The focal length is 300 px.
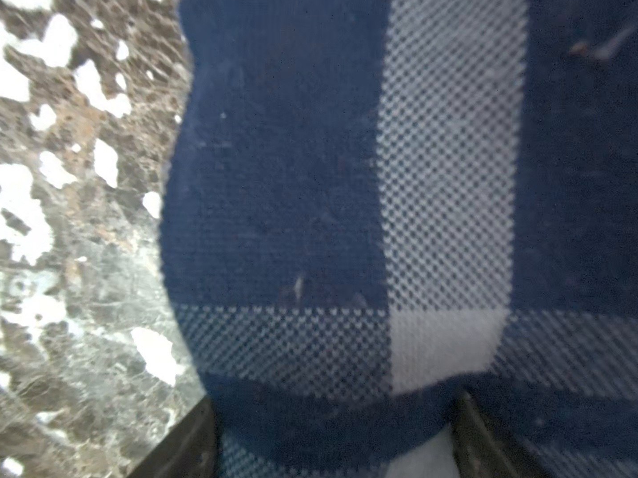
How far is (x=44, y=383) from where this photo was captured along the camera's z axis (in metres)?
0.126

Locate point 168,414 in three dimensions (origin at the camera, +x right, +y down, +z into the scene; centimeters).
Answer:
(-5.9, 6.5, 12.1)

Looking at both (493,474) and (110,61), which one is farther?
(110,61)

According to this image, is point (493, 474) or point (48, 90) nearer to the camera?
point (493, 474)

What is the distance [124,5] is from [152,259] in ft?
0.260

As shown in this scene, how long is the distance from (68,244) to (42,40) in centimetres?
6.6

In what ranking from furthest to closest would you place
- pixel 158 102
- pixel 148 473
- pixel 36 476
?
pixel 36 476 > pixel 158 102 > pixel 148 473

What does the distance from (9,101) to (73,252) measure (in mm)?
53

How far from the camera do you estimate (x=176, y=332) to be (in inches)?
4.55

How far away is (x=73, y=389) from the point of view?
0.125 metres

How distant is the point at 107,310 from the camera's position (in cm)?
11.8

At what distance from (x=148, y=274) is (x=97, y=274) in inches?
0.80

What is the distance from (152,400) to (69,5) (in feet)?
0.440

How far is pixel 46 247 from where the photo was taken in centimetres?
11.7

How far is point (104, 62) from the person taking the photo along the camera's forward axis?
0.345 feet

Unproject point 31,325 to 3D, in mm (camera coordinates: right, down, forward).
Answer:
(-112, 31, 123)

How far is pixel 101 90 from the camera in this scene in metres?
0.107

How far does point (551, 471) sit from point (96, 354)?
156 mm

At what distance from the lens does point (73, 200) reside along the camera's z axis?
0.372 ft

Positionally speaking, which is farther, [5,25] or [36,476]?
[36,476]

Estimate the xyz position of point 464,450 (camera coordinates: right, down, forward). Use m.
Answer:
(0.041, 0.056, 0.082)

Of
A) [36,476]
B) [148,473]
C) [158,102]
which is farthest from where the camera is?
[36,476]

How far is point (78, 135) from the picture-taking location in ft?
0.360
